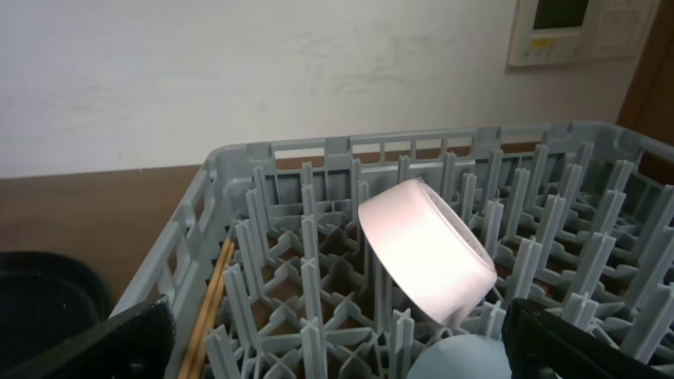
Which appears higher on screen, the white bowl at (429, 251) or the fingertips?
the white bowl at (429, 251)
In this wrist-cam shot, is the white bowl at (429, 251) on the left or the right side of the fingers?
right
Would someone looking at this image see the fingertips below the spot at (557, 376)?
no
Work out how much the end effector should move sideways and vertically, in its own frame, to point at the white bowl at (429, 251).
right 6.1 cm, then down 5.8 cm
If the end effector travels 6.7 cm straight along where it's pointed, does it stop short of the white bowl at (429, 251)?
yes
